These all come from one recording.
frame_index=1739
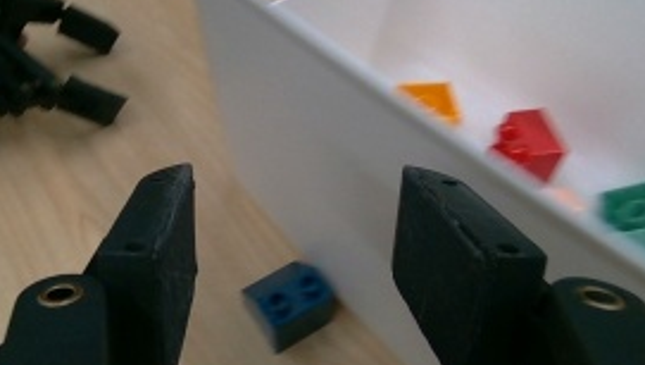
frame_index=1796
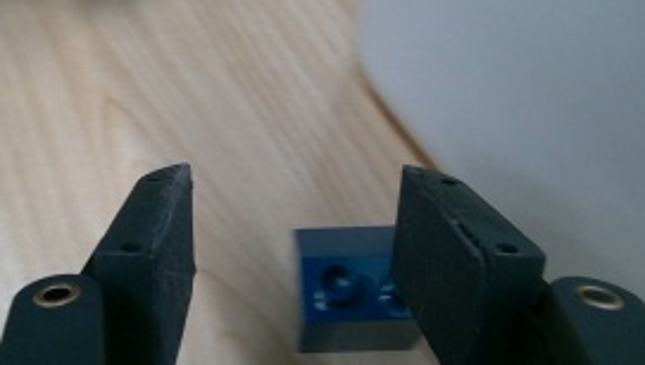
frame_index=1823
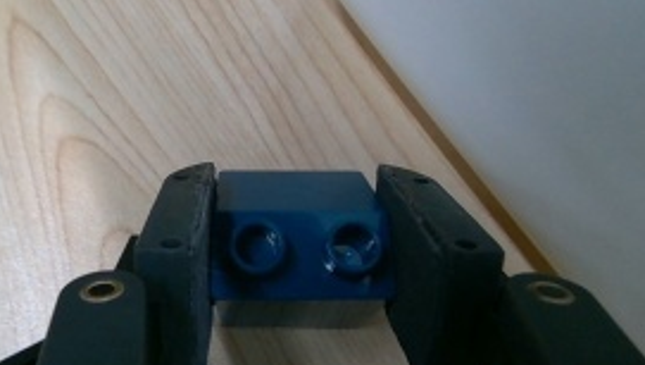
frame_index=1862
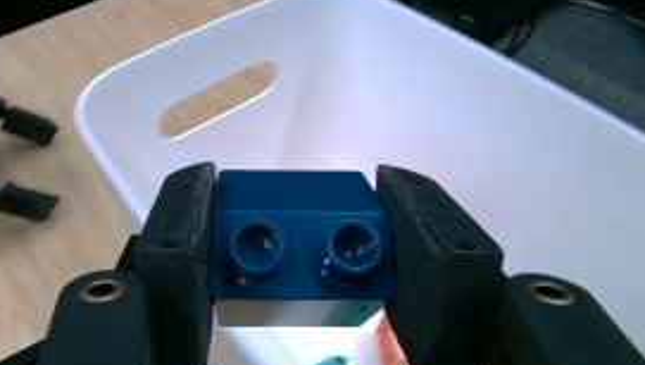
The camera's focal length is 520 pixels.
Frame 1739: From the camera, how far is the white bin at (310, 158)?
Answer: about 0.187 m
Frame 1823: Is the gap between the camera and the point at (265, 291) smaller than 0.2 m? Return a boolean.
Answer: true
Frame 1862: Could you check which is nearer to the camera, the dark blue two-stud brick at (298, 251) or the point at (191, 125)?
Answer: the dark blue two-stud brick at (298, 251)
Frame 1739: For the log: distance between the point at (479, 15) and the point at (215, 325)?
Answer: about 0.229 m
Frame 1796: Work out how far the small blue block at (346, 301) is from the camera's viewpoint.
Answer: about 0.114 m
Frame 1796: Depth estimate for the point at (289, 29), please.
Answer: about 0.208 m
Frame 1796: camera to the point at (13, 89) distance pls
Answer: about 0.181 m
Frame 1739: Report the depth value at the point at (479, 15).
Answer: about 0.316 m
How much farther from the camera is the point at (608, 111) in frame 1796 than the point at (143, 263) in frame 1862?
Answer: 0.030 m
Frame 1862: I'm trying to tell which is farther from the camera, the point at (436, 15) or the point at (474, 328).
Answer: the point at (436, 15)
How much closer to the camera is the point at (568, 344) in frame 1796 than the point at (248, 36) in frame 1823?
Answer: 0.081 m
